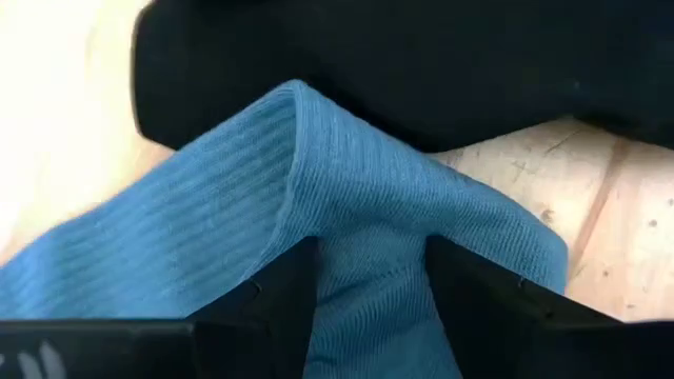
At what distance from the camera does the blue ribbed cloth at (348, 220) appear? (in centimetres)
Seen from the camera, the blue ribbed cloth at (348, 220) lies at a depth of 10.0 centimetres.
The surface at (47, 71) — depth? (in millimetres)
In camera coordinates, the surface at (47, 71) has a depth of 134 millimetres.
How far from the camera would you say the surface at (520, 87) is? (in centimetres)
The camera is separated from the surface at (520, 87) by 10.2 centimetres.
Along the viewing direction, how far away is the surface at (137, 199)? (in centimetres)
From the viewpoint of this photo, the surface at (137, 199) is 11.9 centimetres away.
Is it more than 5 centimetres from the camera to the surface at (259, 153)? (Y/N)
Y
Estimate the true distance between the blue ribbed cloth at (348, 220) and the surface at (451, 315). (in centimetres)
Taking depth into account, the blue ribbed cloth at (348, 220) and the surface at (451, 315) are 3.7 centimetres apart.
